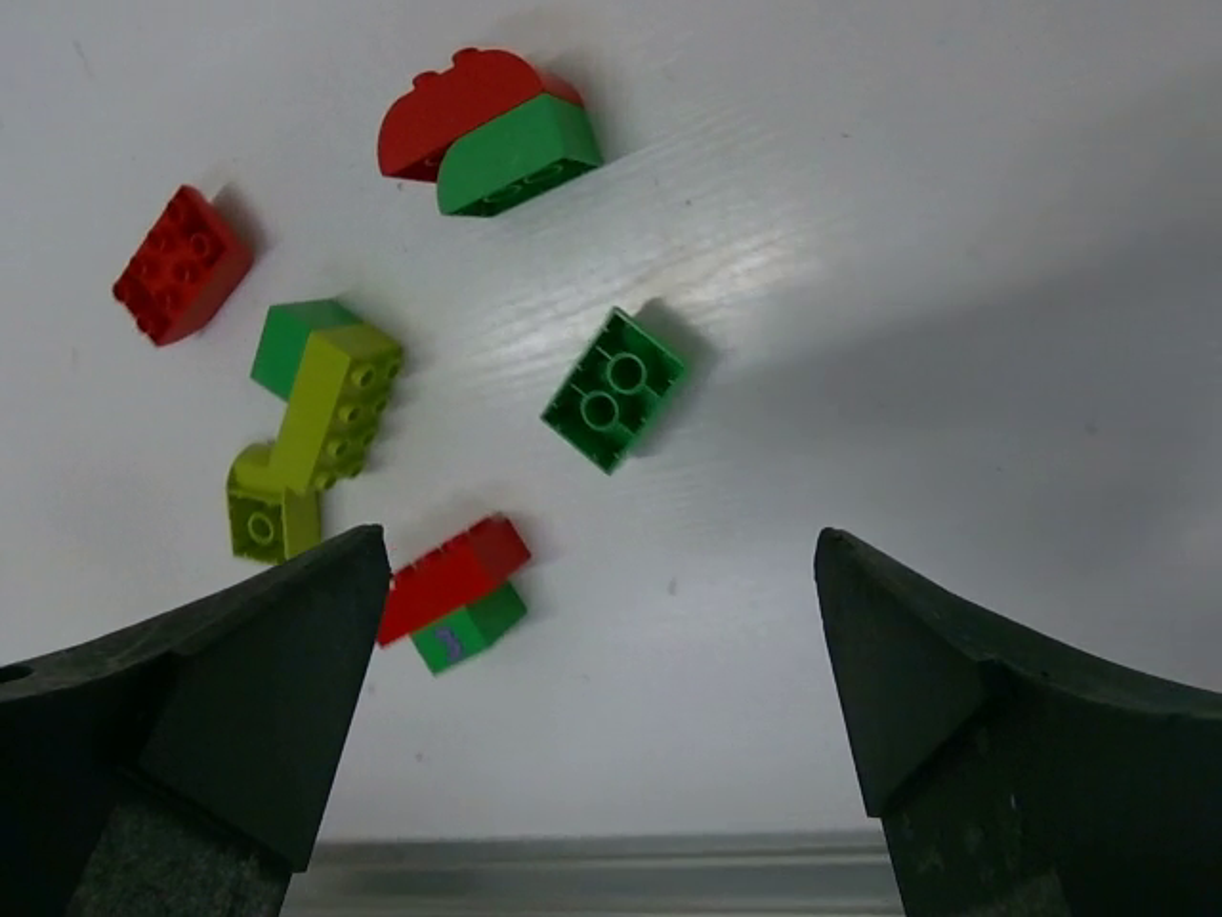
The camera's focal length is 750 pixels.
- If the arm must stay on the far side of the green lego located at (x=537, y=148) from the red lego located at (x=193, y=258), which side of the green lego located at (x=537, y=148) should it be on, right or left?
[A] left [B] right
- B
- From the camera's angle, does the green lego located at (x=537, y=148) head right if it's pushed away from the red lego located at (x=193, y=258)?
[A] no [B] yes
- B
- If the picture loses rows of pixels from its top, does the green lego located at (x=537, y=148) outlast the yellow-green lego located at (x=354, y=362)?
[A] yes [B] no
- B
